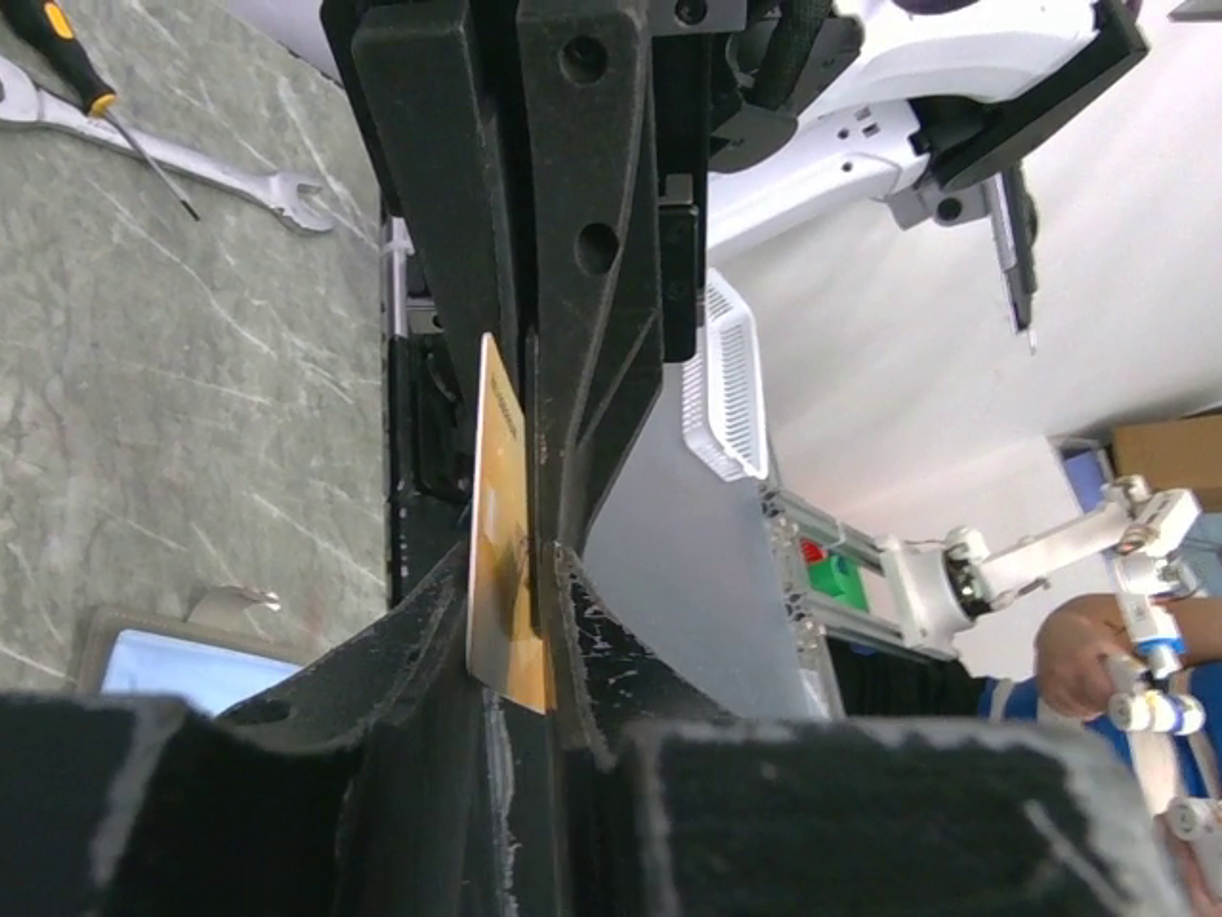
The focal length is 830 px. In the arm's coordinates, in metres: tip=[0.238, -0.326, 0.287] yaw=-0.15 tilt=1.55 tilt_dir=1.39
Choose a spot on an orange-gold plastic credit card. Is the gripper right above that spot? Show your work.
Orange-gold plastic credit card: pixel (501, 640)
Going straight down, the gripper lands at: (26, 822)
Error right in the image ≈ -0.002 m
Error up in the image ≈ -0.016 m (measured parallel to the ground, though from here the point appears above the landing spot)
Image right, in the arm's axes = (cos(yaw), sin(yaw)) = (cos(-0.15), sin(-0.15)) = (0.989, -0.149)
Image up, in the arm's axes = (-sin(yaw), cos(yaw)) = (0.149, 0.989)
Move = error right × image right + error up × image up = -0.002 × (0.989, -0.149) + (-0.016) × (0.149, 0.989) = (-0.004, -0.016) m
New position = tip + move = (0.238, -0.326) + (-0.004, -0.016) = (0.234, -0.342) m
Length of the move = √((-0.004)² + (-0.016)²) = 0.016 m
Lined up (within 0.02 m)? 0.016 < 0.02, so yes
